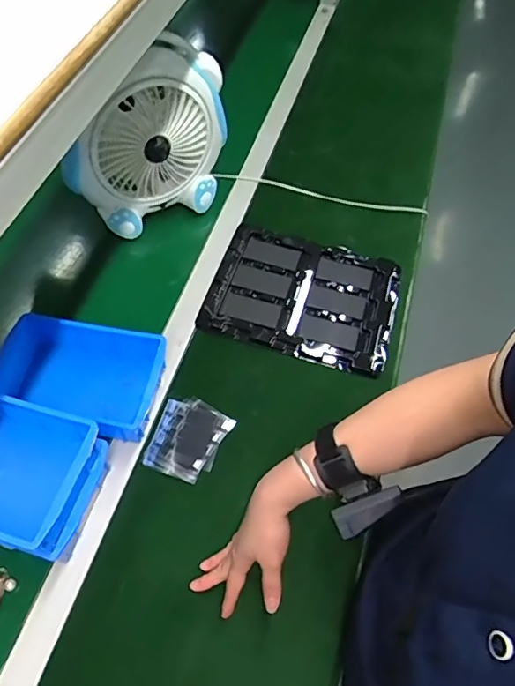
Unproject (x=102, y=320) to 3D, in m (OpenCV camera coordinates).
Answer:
(-0.313, -0.045, 1.054)

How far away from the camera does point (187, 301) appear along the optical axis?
2.693 ft

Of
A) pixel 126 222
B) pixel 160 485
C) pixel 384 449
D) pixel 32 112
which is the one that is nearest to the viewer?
pixel 32 112

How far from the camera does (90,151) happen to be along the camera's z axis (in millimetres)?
753

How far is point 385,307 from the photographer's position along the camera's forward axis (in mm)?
844

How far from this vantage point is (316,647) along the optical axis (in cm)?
55.9

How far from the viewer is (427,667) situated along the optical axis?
0.869ft

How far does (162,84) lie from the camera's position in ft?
2.474

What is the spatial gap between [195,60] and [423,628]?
78.9 cm

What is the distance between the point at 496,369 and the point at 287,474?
21.8 cm

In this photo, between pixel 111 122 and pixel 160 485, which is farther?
pixel 111 122

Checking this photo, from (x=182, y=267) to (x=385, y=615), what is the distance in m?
0.751

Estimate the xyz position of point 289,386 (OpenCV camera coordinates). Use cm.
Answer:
(4.6, 6.3, 74.7)

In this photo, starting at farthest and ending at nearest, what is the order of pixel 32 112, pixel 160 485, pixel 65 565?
pixel 160 485 → pixel 65 565 → pixel 32 112

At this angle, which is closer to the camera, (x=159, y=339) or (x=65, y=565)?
(x=65, y=565)

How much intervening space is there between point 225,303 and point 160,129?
0.281 metres

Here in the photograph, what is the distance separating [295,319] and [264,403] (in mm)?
154

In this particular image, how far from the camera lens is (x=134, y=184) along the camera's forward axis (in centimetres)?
86.2

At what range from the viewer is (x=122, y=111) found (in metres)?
0.748

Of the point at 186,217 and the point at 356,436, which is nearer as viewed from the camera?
the point at 356,436

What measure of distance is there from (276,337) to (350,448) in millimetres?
334

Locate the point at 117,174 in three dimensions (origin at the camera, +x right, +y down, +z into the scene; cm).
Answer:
(-22.4, -27.1, 83.6)

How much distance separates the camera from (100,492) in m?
0.641
